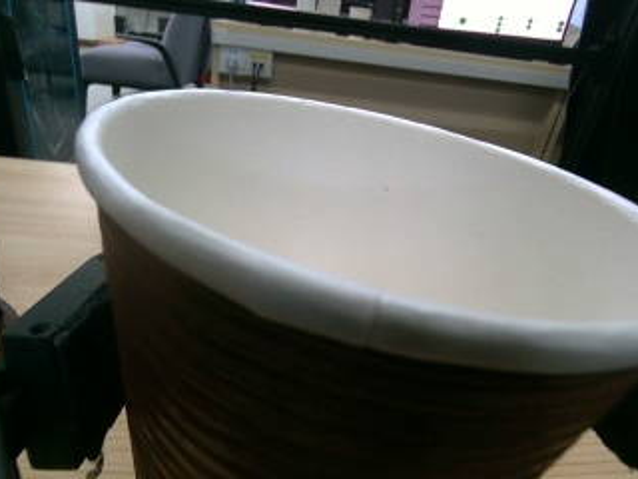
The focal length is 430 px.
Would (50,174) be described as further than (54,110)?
No

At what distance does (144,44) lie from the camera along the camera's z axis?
10.167 ft

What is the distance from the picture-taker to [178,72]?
10.161 ft

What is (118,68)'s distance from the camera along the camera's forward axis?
116.05 inches

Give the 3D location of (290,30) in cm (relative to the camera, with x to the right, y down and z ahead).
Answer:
(-9.2, -65.9, 136.3)

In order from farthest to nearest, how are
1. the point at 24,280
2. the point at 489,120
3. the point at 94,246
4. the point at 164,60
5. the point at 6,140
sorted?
the point at 164,60 → the point at 489,120 → the point at 6,140 → the point at 94,246 → the point at 24,280

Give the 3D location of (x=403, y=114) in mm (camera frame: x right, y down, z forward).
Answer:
(293, -433, 1516)

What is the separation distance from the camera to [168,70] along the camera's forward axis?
9.853ft

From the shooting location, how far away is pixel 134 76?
9.793 ft

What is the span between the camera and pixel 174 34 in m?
3.055

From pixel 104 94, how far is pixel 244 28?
8.556 feet

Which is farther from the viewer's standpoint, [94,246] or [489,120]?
[489,120]

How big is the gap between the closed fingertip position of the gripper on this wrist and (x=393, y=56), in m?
1.446

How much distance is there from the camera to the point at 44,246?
0.267 meters

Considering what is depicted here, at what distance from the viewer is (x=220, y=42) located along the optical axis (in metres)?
1.374

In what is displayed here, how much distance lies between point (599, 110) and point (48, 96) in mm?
2054

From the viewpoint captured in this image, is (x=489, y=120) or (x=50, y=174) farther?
(x=489, y=120)

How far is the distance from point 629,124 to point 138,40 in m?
3.031

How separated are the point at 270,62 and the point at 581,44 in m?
0.886

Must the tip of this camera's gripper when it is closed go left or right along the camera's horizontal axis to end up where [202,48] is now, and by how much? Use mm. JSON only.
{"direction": "left", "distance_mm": 863}

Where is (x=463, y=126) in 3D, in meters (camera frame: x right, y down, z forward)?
(0.507, -0.397, 1.546)

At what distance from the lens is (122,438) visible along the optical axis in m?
0.160

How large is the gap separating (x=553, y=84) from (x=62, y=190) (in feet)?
5.179

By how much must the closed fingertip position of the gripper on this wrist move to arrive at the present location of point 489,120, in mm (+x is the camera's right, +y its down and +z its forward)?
(592, -422, 1428)

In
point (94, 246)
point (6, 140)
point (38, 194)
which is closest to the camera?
point (94, 246)
